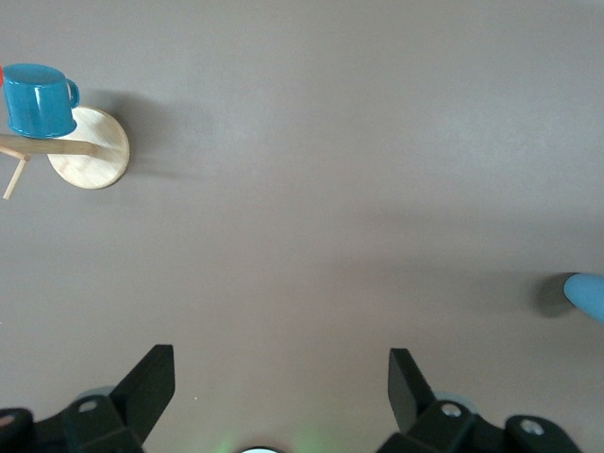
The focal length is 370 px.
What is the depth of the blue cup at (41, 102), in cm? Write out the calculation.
True size ≈ 9.0 cm
Endpoints: (41, 65), (41, 138)
Size in pixels = 138 − 65 = 73 px
Depth = focal length × true size / size in pixels = 370 × 9.0 / 73 = 45.6 cm
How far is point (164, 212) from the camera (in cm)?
62.1
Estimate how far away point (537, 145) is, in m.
0.60
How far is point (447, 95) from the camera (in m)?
0.59
